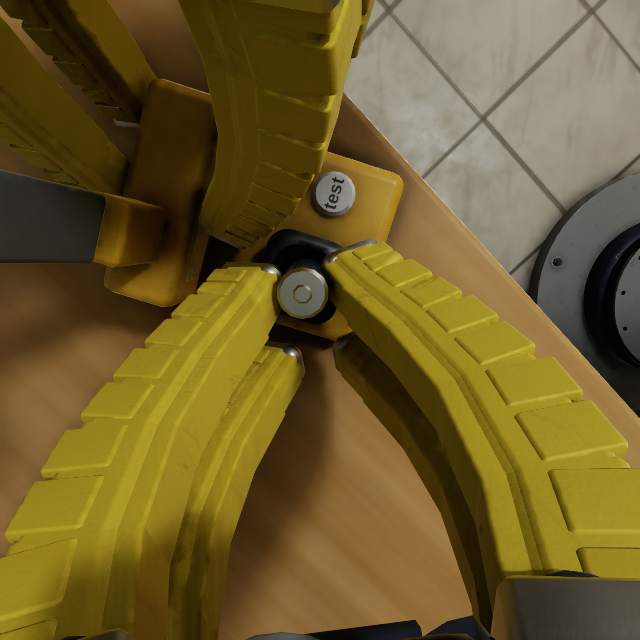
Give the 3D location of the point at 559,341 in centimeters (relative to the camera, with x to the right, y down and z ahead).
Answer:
(10.6, 0.9, 20.2)

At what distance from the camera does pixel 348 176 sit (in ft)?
0.564

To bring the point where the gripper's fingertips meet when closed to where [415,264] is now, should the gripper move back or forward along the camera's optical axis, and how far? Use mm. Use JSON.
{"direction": "back", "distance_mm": 28}

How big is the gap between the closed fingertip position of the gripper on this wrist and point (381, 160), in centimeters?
8.4

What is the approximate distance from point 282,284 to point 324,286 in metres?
0.011

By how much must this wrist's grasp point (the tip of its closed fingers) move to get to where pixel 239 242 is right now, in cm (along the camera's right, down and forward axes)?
(-2.4, -2.5, 0.4)

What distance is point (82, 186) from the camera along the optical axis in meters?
0.144

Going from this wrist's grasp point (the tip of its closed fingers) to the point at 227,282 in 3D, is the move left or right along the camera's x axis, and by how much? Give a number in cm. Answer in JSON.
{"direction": "left", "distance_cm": 2.3}

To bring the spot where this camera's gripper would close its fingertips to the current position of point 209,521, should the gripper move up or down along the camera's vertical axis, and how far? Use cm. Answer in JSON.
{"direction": "down", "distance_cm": 4.5}

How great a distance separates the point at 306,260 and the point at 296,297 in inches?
1.40

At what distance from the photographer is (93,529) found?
0.228 feet

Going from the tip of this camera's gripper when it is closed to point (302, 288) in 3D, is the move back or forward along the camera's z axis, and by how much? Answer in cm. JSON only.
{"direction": "back", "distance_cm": 2.5}

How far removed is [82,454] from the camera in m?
0.082

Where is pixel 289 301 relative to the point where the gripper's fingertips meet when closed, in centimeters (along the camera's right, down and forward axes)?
(-0.5, -0.5, -2.2)

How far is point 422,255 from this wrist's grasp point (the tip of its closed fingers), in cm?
7.3

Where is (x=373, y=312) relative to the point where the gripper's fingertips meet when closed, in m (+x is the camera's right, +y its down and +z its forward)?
(0.015, -0.002, -0.040)

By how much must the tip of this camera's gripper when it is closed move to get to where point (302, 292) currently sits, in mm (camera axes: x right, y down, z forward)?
(-2, -7, -24)

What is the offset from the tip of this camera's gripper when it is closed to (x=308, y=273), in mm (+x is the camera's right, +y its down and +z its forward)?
(0, -12, -24)

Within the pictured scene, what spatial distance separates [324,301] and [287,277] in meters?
0.012

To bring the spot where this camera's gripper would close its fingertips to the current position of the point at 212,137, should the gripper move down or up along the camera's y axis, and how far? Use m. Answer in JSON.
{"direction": "up", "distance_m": 0.057}
